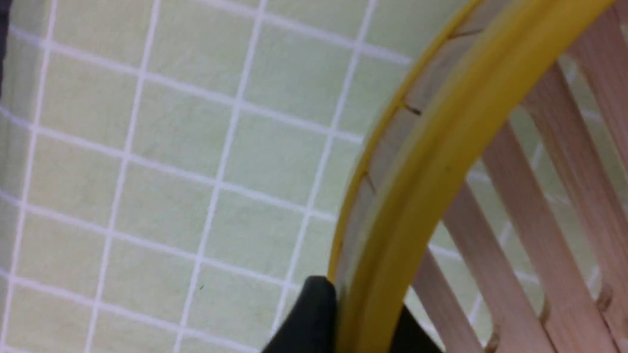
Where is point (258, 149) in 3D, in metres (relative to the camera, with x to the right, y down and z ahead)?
(-0.026, -0.013, 0.253)

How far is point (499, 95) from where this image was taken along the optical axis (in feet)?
0.239

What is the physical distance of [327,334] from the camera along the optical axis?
0.294 feet

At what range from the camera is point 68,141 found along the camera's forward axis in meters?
0.263

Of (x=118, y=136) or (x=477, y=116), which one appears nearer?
(x=477, y=116)

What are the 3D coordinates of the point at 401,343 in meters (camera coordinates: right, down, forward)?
(0.014, 0.027, 0.085)

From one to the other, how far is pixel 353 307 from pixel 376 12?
0.177 meters

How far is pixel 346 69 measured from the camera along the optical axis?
0.239 meters

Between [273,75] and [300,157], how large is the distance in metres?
0.039

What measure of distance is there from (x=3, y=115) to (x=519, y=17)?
26.2 cm

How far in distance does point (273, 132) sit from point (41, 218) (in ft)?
0.412

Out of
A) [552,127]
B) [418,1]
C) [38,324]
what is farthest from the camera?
[38,324]

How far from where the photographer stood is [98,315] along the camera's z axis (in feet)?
0.922

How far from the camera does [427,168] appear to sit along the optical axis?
7.7 cm

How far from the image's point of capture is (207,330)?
27.6 centimetres

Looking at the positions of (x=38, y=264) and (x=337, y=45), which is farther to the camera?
(x=38, y=264)

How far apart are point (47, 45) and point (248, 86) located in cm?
9.5

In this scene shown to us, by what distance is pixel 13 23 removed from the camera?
0.255 m

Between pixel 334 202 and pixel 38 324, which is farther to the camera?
pixel 38 324

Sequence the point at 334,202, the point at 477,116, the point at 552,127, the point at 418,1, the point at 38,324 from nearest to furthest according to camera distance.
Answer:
the point at 477,116 < the point at 552,127 < the point at 418,1 < the point at 334,202 < the point at 38,324

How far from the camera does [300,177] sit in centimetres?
25.4

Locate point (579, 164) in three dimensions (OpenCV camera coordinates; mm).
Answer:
(60, -3, 120)

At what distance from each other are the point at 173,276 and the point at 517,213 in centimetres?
19.5
